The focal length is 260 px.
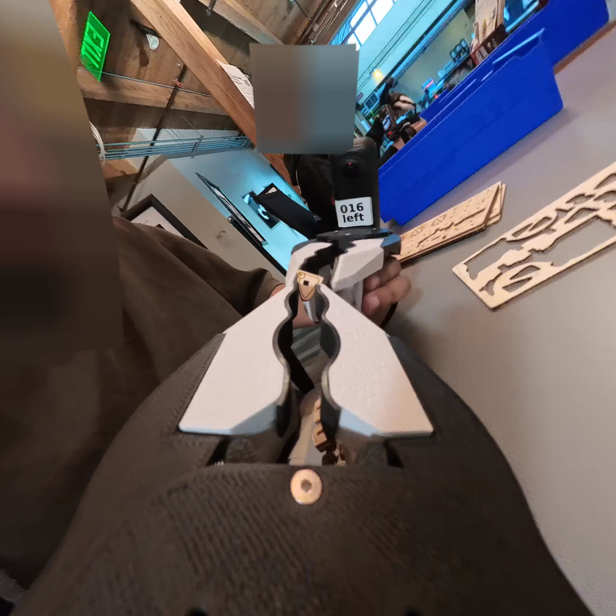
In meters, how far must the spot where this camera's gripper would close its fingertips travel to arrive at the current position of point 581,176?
0.281

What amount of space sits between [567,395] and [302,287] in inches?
5.54

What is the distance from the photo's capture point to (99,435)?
0.249 metres

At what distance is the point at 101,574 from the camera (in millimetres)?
40

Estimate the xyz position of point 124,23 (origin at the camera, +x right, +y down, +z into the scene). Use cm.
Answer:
(-183.5, -284.1, 258.1)

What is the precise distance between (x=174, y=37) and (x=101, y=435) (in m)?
2.344

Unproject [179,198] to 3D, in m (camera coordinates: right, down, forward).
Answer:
(-1.962, -1.669, 3.936)

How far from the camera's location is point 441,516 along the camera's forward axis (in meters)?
0.046

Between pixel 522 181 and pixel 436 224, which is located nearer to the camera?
pixel 522 181

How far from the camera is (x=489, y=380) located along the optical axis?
0.515ft

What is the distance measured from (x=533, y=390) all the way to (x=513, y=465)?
0.042 meters

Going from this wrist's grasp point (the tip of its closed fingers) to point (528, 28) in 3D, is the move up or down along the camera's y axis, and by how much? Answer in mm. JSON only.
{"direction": "up", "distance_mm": 553}

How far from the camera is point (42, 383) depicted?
0.246m

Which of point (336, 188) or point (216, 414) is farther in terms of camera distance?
point (336, 188)

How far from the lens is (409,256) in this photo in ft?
1.161

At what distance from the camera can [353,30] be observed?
4.923 m

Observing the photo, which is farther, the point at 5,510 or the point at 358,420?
the point at 5,510

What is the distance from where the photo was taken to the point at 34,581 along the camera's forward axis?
19.2 cm

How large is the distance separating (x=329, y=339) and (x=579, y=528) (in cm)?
11.2

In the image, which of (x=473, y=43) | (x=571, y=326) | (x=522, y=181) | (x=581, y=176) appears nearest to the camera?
(x=571, y=326)

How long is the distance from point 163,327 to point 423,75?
6.655 m

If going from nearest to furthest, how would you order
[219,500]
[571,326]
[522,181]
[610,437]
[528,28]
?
1. [219,500]
2. [610,437]
3. [571,326]
4. [522,181]
5. [528,28]

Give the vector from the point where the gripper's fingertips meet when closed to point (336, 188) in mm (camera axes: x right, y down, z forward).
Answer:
(29, -106, 109)

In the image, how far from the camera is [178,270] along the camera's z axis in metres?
0.409

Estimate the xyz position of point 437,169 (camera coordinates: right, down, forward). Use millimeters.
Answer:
(223, -238, 444)

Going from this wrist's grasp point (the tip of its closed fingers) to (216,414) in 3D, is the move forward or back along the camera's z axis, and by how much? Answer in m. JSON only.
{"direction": "back", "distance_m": 0.085}

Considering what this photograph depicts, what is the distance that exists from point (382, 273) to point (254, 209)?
16.874 ft
